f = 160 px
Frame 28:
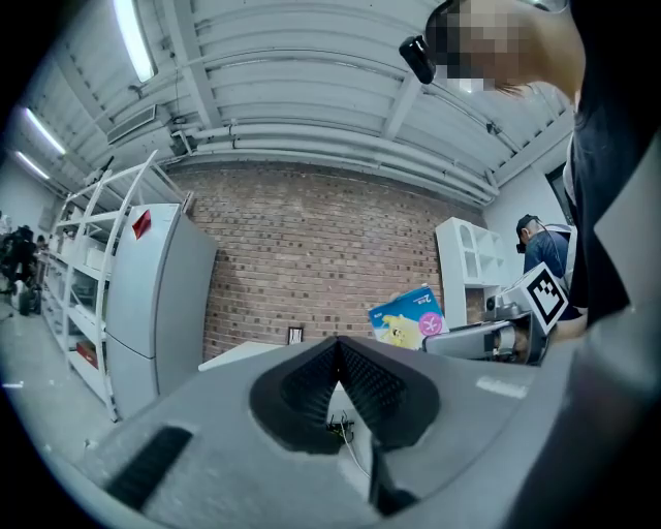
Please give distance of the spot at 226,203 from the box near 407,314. ~1.71 m
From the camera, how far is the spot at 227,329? Approximately 1.03 m.
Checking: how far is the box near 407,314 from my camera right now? Roughly 0.18 m.
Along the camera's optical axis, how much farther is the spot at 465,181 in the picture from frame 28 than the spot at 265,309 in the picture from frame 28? That's about 0.39 m.
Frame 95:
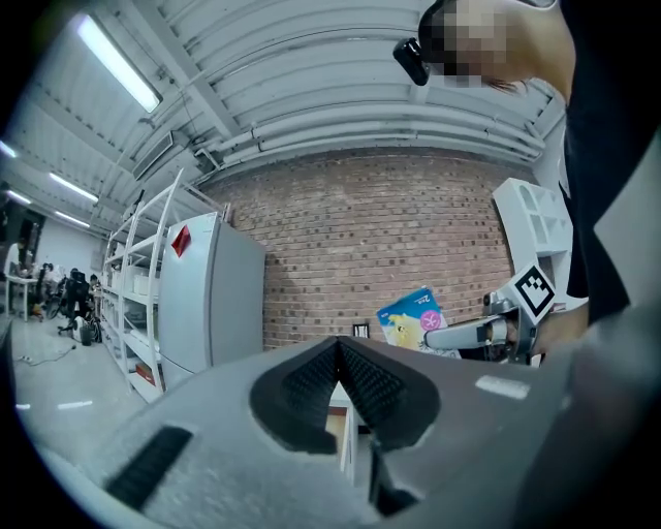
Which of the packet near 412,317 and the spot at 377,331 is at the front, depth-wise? The packet near 412,317, by the look of it.
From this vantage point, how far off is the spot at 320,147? About 1.41 m.
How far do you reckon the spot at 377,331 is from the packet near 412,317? About 0.92 m, straight-line.
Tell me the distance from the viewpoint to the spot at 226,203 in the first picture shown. The camera is 1.28 m from the spot at 226,203 in the first picture shown.
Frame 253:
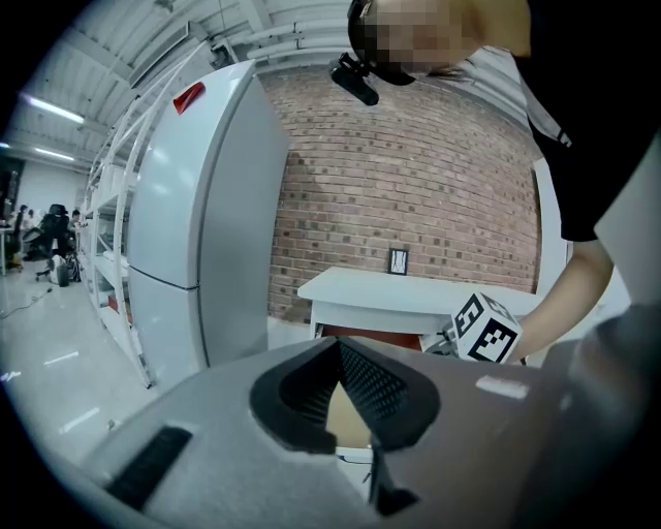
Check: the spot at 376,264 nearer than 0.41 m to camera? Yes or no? no
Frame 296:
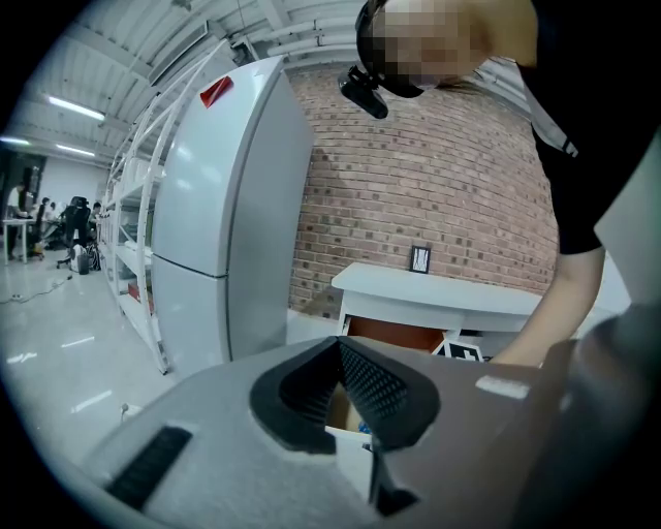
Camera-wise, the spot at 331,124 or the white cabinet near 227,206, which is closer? Looks like the white cabinet near 227,206.
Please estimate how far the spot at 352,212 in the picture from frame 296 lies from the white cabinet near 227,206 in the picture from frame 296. It comes to 0.67 m.
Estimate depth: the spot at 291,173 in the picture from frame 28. The camera is 1.47 m from the spot at 291,173 in the picture from frame 28.
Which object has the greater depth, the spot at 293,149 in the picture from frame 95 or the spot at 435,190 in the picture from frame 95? The spot at 293,149 in the picture from frame 95 is further.
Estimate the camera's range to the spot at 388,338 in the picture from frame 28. Depth: 0.18 m.
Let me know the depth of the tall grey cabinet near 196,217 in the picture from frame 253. Roughly 0.33 m.
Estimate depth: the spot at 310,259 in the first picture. Approximately 1.28 m.
